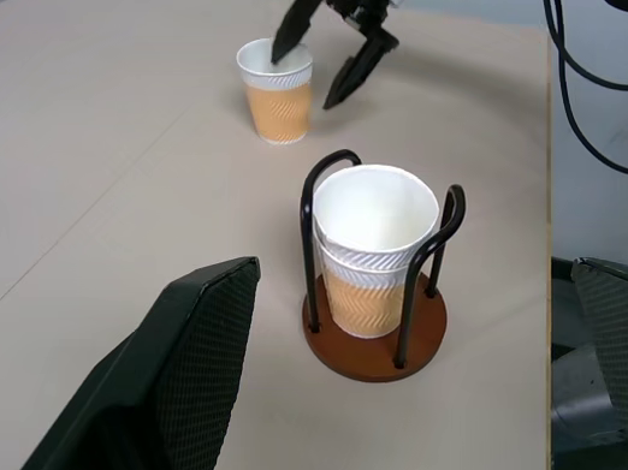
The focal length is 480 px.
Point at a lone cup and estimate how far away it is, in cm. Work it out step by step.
Pixel: (277, 91)
Edge pixels: (246, 90), (310, 90)
Span in the image = 310 - 246 = 64 px
Actual span ~ 6.0 cm
Depth = focal length * actual span / span in the image = 480 * 6.0 / 64 = 45.0 cm
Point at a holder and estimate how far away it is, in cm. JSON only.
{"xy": [372, 361], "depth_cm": 31.3}
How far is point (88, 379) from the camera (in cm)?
6.3
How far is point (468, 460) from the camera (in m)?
0.283
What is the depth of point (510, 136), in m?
0.494
